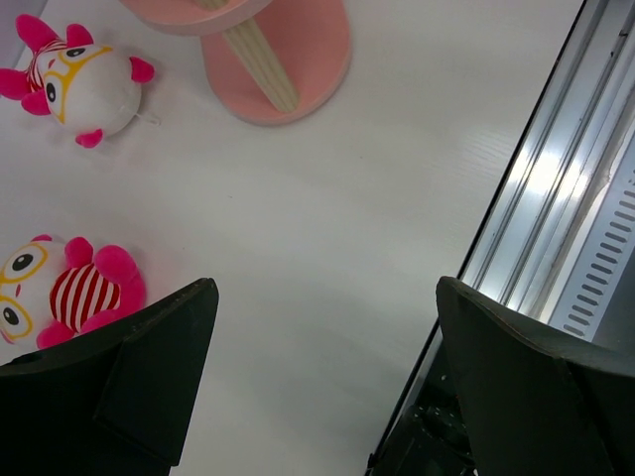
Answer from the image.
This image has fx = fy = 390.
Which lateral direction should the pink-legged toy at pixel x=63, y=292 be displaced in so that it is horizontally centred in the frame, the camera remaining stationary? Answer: right
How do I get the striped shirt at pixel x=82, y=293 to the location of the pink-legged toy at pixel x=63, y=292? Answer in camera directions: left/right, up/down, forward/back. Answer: 2.1 cm left / 0.1 cm up / 0.1 cm back
